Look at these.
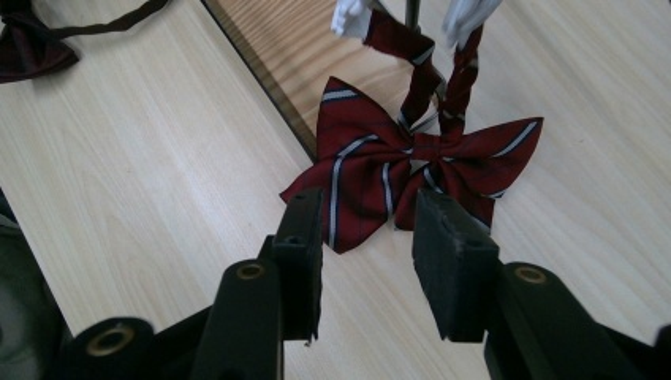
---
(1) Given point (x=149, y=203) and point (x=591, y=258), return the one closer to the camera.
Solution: point (x=591, y=258)
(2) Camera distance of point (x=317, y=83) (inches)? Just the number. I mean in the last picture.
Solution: 10
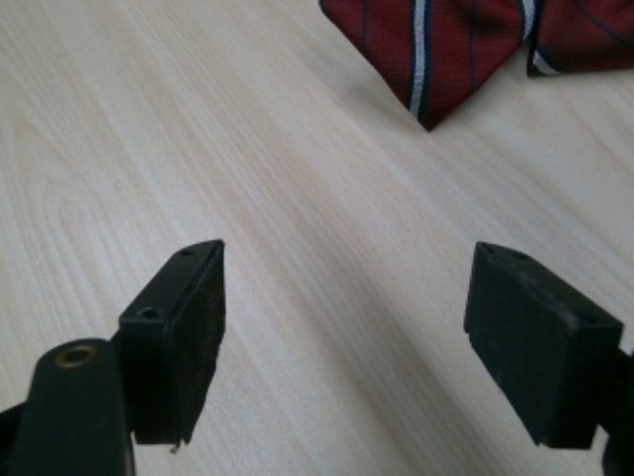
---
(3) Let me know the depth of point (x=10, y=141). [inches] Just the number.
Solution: 8
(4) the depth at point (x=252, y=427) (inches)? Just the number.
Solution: 6
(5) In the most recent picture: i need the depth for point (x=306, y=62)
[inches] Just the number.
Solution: 7
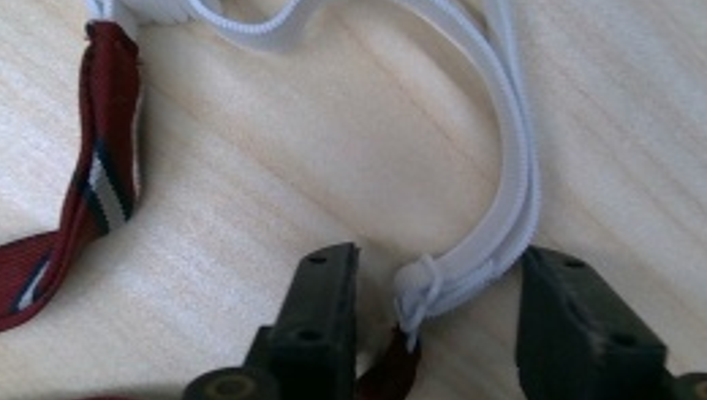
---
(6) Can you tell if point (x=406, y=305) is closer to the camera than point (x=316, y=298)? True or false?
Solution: false
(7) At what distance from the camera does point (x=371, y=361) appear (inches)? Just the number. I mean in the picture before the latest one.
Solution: 6
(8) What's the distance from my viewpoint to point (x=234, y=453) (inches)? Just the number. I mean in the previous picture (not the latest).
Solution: 6
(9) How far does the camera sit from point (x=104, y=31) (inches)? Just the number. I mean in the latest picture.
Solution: 4
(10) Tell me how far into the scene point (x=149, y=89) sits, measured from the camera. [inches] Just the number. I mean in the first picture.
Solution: 11
